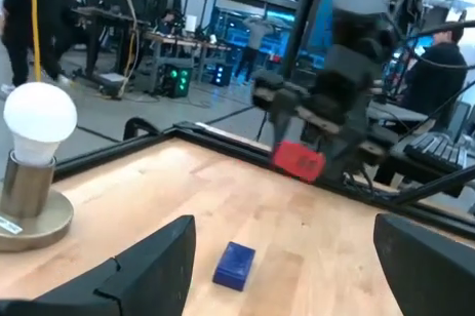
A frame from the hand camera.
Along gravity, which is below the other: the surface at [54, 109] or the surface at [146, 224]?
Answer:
the surface at [146, 224]
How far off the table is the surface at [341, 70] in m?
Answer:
0.24 metres
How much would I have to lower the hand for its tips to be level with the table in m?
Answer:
0.20 metres
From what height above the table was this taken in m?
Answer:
0.25 metres
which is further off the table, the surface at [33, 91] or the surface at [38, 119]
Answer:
the surface at [33, 91]
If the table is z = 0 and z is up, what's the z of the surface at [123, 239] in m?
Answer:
0.00 metres
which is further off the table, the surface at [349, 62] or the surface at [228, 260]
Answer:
the surface at [349, 62]
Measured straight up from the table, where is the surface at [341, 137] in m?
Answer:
0.17 metres
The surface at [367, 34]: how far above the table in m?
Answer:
0.29 metres
